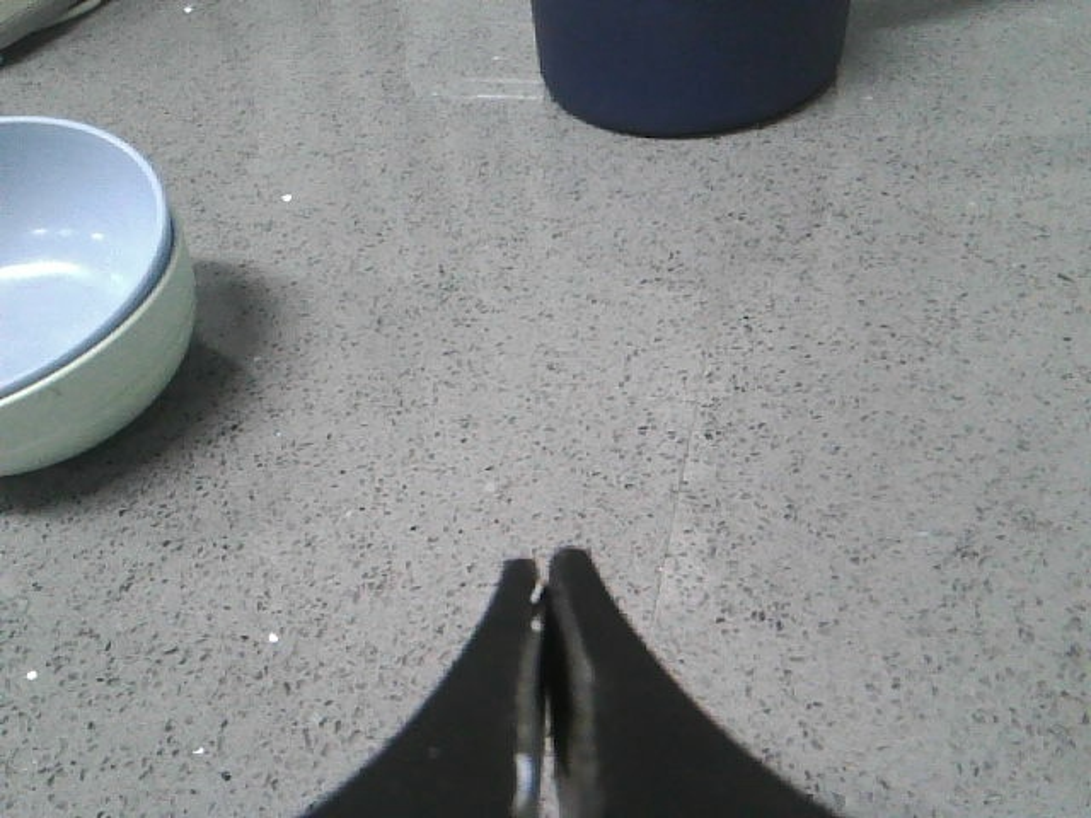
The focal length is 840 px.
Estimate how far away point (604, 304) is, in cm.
33.6
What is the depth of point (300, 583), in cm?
26.4
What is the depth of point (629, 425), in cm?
29.2
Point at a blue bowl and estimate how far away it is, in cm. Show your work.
Location: (638, 67)
Opposite edges: (541, 68), (836, 68)
Size in pixels = 836 − 541 = 295 px
Actual size ≈ 14.6 cm
Distance from the camera = focal length × actual size ÷ size in pixels = 840 × 14.6 ÷ 295 = 41.6 cm
